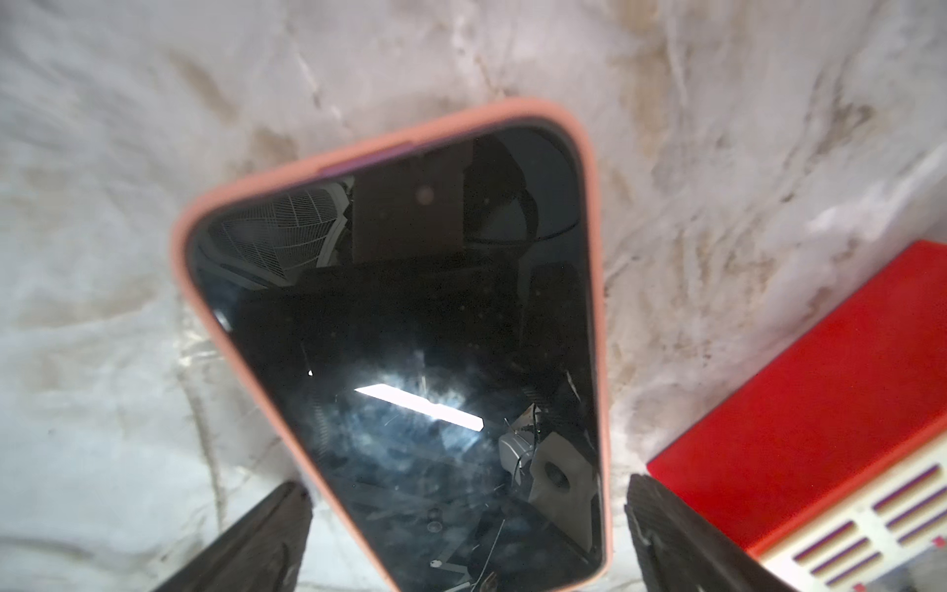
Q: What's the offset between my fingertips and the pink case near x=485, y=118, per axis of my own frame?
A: 3 mm right, 90 mm up and 7 mm forward.
